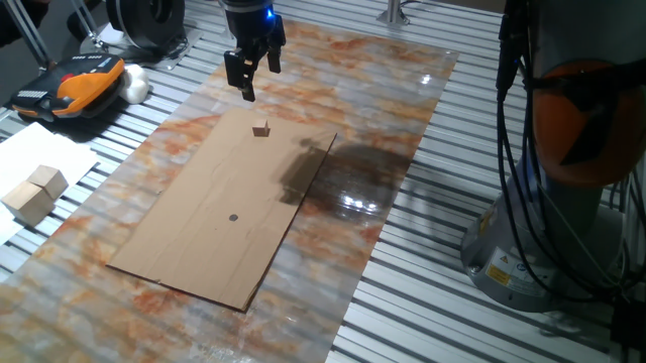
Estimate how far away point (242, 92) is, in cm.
78.9
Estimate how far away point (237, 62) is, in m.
0.724
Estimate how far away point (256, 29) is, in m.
0.717
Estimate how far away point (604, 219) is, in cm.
65.2
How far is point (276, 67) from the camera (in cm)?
85.2
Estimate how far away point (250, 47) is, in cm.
74.6
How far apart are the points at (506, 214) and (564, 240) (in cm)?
8.5
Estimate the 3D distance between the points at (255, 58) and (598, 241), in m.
0.588
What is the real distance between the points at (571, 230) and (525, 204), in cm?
6.9
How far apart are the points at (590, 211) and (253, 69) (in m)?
0.549
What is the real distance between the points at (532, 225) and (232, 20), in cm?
53.9
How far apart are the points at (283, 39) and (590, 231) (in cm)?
57.9
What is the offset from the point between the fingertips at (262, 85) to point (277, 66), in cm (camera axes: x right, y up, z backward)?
2.4, 3.8, -1.2
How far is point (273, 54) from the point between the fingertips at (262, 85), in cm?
5.7
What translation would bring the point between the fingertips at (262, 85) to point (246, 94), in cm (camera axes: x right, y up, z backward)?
-2.1, -2.6, 4.9
